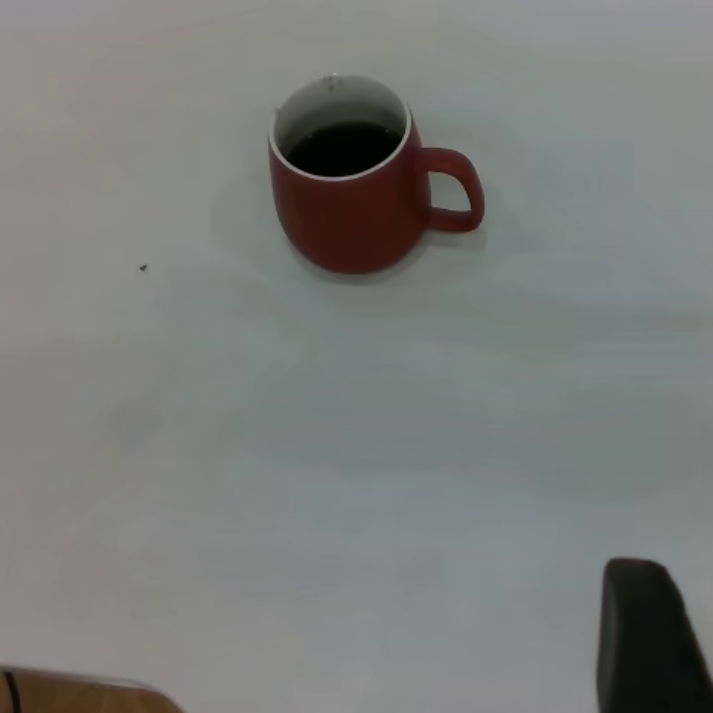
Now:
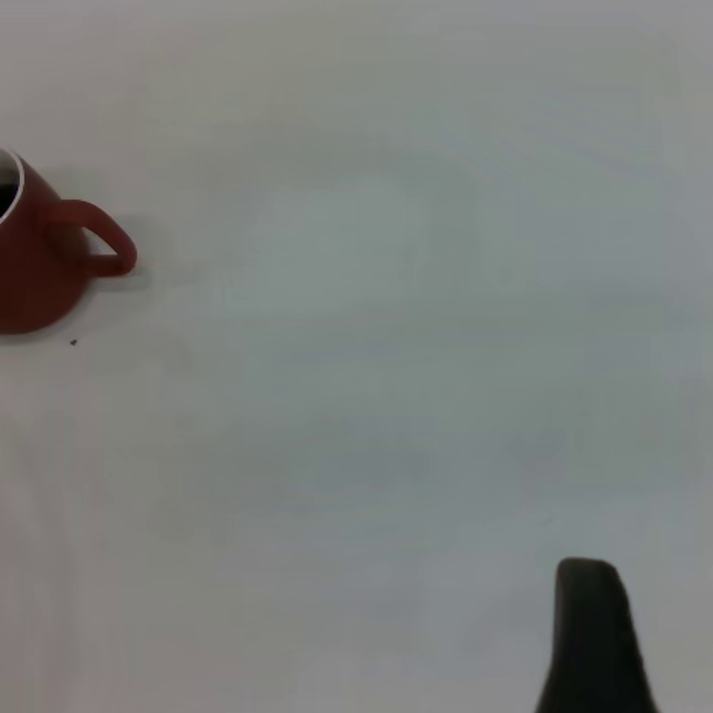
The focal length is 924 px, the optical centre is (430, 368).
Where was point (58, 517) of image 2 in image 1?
[105, 443]
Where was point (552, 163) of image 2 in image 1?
[640, 172]
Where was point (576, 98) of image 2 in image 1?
[674, 110]
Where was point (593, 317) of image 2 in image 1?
[659, 331]
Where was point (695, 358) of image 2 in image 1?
out of view
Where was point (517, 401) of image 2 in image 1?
[571, 402]
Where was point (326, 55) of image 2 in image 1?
[430, 32]
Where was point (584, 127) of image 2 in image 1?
[677, 140]
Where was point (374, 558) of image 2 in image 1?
[407, 533]
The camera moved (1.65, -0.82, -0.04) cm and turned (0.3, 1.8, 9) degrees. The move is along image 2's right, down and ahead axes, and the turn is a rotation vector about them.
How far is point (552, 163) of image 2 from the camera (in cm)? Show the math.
Same point in image 1: (640, 172)
Lens distortion: small
With the camera's turn undone = (640, 172) rotated by (-0.3, -1.8, -9) degrees = (577, 150)
Disparity in x = 577 − 552 = 25 px
Pixels from centre = 577 − 430 = 147 px
Depth = (focal length × move right − pixels from centre × move ahead) ÷ disparity = (924 × 1.65 − 147 × (-0.04)) ÷ 25 = (1524.6 − (-5.88)) ÷ 25 = 1530.48 ÷ 25 = 61.2 cm
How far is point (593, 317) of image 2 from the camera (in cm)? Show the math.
Same point in image 1: (659, 331)
Lens distortion: small
With the camera's turn undone = (659, 331) rotated by (-0.3, -1.8, -9) degrees = (620, 303)
Disparity in x = 620 − 593 = 27 px
Pixels from centre = 620 − 430 = 190 px
Depth = (focal length × move right − pixels from centre × move ahead) ÷ disparity = (924 × 1.65 − 190 × (-0.04)) ÷ 27 = (1524.6 − (-7.6)) ÷ 27 = 1532.2 ÷ 27 = 56.7 cm
